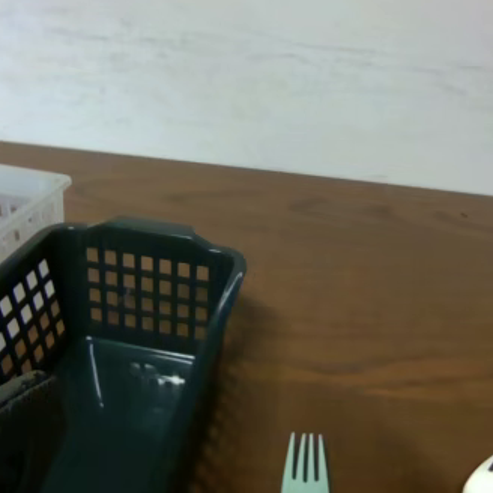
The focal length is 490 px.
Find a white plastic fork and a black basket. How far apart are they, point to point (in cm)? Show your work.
White plastic fork: at (296, 486), depth ~ 25.6 cm
Black basket: at (99, 308), depth ~ 32.9 cm
Gap across the image ~ 15.6 cm
Depth gap = 32.9 - 25.6 = 7.3 cm
Straight-line distance = sqrt(gap across the image**2 + depth gap**2) = sqrt(15.6**2 + 7.3**2) = 17.2 cm
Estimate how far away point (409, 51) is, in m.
0.54
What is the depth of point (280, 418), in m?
0.30
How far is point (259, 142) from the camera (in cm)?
59.9
